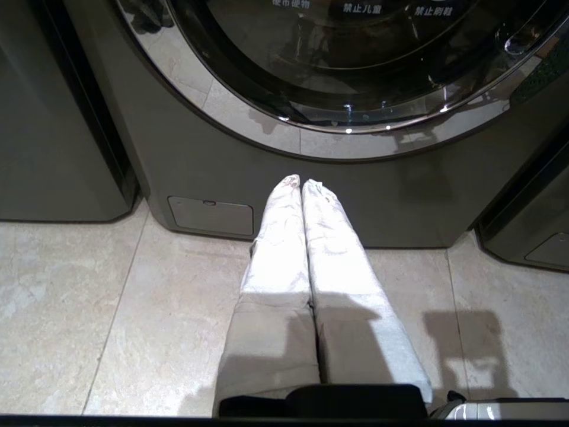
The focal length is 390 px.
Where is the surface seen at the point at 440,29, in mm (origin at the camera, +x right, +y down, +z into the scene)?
(168, -199, 431)

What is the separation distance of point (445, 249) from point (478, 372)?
25.0 cm

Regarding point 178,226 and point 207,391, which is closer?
point 207,391

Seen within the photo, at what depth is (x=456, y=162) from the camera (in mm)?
603

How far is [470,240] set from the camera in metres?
0.87

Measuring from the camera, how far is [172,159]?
620mm

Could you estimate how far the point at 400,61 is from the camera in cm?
46.4

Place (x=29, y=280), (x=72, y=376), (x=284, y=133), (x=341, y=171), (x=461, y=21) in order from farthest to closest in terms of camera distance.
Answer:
(x=29, y=280), (x=72, y=376), (x=341, y=171), (x=284, y=133), (x=461, y=21)

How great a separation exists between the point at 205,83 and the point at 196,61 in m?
0.03

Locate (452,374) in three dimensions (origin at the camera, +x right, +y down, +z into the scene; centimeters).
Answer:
(30.1, 28.9, 71.0)

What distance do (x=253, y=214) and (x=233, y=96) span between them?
0.29 metres

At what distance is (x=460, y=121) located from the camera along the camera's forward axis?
20.50 inches

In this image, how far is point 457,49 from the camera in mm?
450

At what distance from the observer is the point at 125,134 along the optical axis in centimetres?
59.3

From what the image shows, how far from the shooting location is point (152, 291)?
0.76m

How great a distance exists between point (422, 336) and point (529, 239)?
273mm

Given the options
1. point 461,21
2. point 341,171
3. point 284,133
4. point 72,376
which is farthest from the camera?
point 72,376

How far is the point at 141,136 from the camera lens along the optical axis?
581 mm

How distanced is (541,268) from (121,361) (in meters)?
0.86

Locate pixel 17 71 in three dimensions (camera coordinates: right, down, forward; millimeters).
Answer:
(-354, -189, 499)

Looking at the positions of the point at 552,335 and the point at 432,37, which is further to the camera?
the point at 552,335

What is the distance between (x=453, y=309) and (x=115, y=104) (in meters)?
0.71
